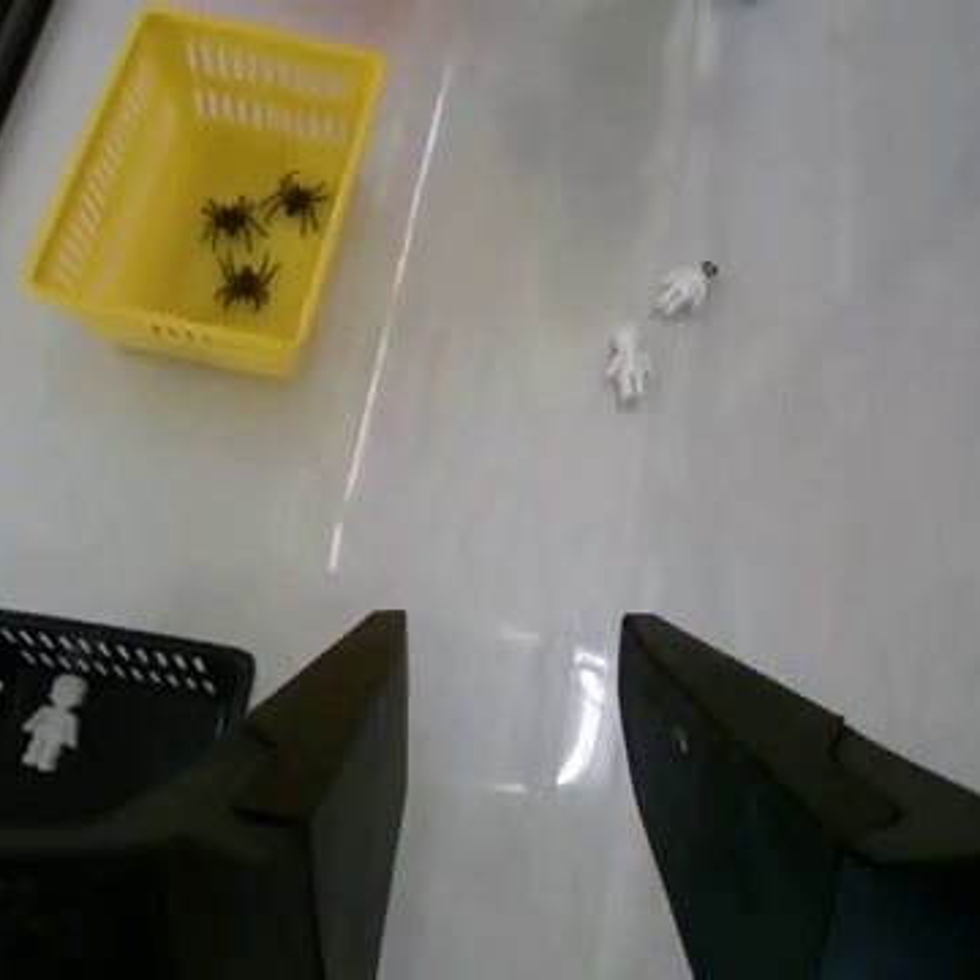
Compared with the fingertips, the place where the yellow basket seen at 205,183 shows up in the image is higher.
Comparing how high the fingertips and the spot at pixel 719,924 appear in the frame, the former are higher.
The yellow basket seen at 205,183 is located 371 mm from the end effector's fingertips.
